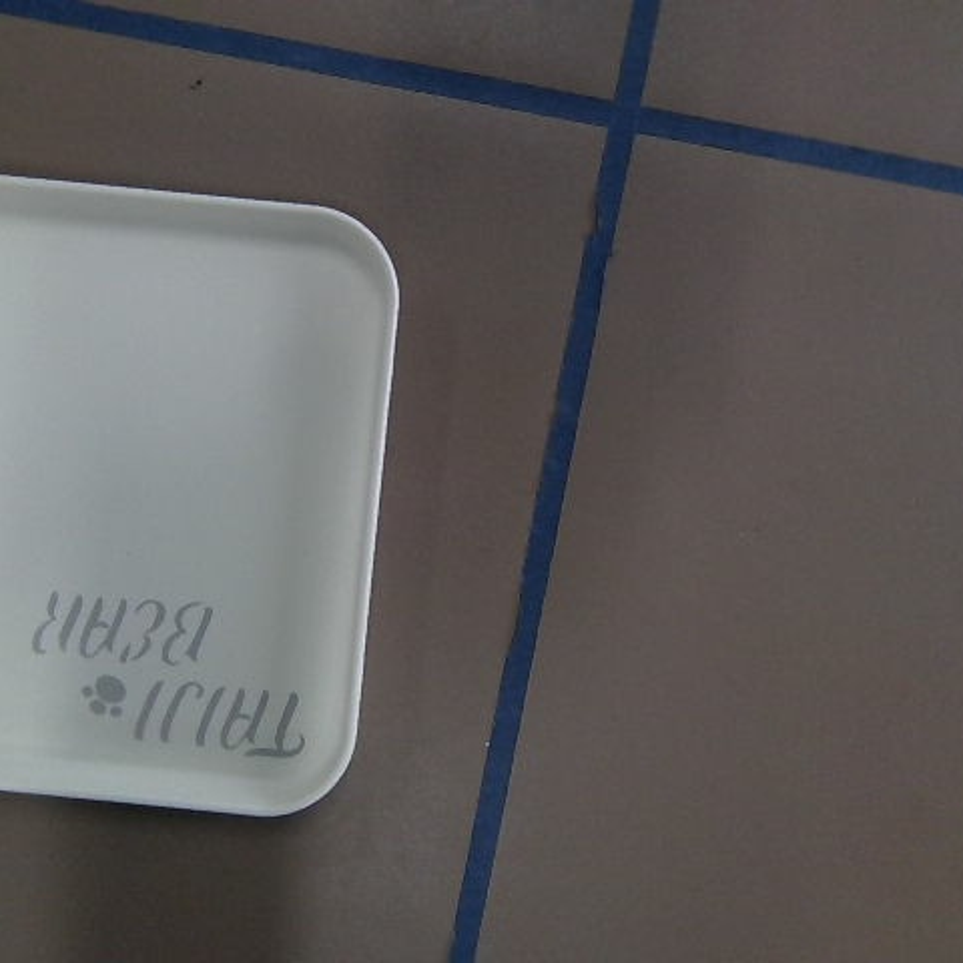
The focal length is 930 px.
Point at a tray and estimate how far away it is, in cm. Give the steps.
Pixel: (79, 412)
Edges: (31, 791), (90, 186)
Size in pixels = √((90 − 31)² + (791 − 186)²) = 608 px
True size ≈ 22.5 cm
Distance from the camera = focal length × true size ÷ size in pixels = 930 × 22.5 ÷ 608 = 34.4 cm
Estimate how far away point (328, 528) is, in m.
0.35
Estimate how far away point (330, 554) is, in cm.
34.8
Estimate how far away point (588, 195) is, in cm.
34.7
